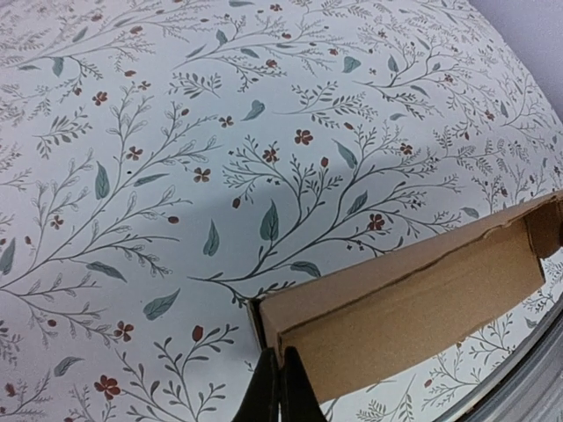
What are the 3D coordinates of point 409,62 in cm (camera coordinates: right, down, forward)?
(16.5, -18.2, 32.5)

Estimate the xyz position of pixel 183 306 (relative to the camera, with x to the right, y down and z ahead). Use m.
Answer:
(-0.067, 0.070, 0.196)

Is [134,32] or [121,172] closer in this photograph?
[121,172]

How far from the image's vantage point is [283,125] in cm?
25.9

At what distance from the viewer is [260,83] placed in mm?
271

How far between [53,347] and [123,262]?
3.65 inches

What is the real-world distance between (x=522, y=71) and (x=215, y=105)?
570 mm

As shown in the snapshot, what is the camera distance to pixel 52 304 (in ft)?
0.578

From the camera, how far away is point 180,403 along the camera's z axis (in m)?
0.171

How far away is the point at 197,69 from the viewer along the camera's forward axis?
0.267 meters

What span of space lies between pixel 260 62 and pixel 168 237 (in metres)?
0.194

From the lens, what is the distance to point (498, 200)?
27.6cm

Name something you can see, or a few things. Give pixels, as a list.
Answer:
- box [413, 303]

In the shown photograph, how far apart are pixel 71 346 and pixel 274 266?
0.553 feet

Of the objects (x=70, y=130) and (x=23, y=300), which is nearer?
(x=23, y=300)

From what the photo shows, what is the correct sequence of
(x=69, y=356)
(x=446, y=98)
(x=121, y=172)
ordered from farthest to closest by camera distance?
(x=446, y=98) > (x=121, y=172) > (x=69, y=356)

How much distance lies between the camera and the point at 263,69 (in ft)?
0.914

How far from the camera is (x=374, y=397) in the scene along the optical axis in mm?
191
